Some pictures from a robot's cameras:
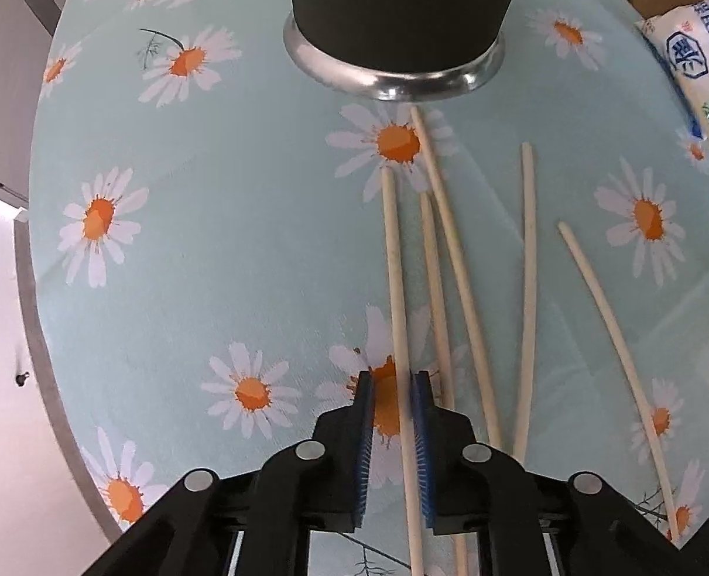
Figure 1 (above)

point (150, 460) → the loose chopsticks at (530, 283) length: 17.6 cm
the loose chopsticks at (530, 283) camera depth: 13.1 cm
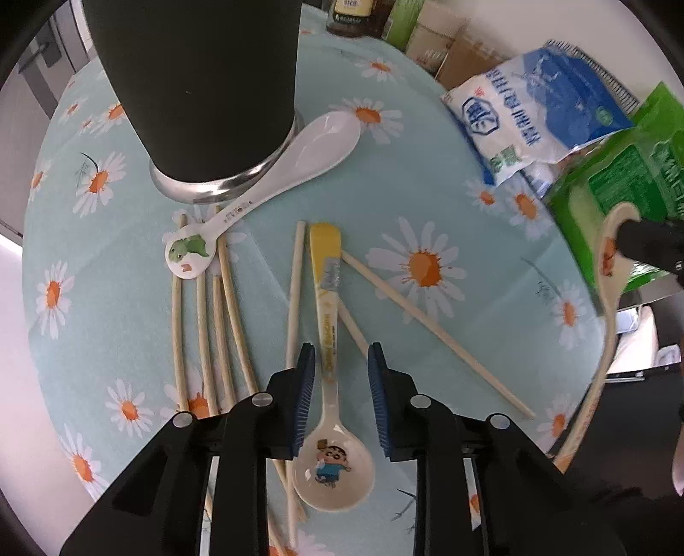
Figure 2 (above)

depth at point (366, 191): 16.2 cm
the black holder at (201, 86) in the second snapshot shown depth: 7.4 cm
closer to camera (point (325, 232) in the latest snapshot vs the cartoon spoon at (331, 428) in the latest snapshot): the cartoon spoon at (331, 428) in the latest snapshot
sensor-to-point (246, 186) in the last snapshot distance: 14.8 cm
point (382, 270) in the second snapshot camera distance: 15.1 cm
